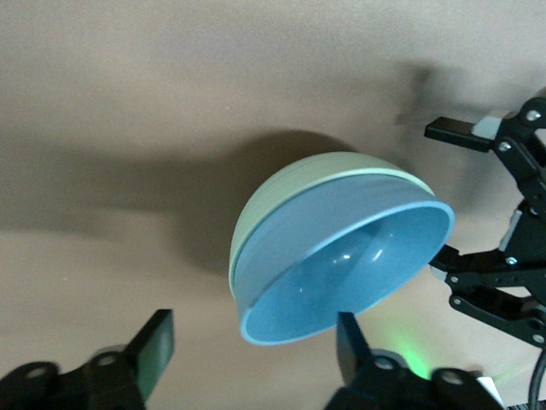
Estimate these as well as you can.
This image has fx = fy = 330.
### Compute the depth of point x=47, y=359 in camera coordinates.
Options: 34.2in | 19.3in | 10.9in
10.9in

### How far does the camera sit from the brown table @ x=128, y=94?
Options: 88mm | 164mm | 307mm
164mm

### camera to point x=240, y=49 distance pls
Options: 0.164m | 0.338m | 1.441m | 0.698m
0.164m

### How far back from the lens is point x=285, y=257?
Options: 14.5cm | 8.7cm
14.5cm

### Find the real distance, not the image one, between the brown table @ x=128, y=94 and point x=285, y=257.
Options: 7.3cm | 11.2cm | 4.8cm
11.2cm

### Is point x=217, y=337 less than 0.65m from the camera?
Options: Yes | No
Yes

